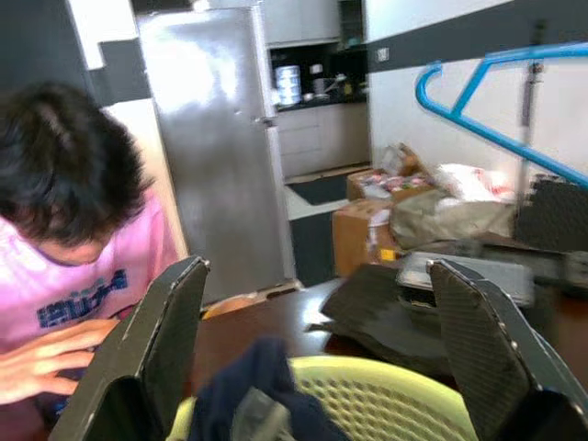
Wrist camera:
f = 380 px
(1) Give the range difference of the surface at (129,213) relative to the surface at (133,377). [inches]
Solution: Around 16.1 inches.
(2) Give the range difference of the surface at (221,384) relative to the surface at (101,390). [inches]
Solution: Around 10.0 inches.
(3) How far is the surface at (197,425) from me, looking through this camera? [inches]
Solution: Around 11.9 inches.
(4) Next, the distance between the surface at (133,377) and the surface at (221,384). [inches]
Solution: Around 11.0 inches.
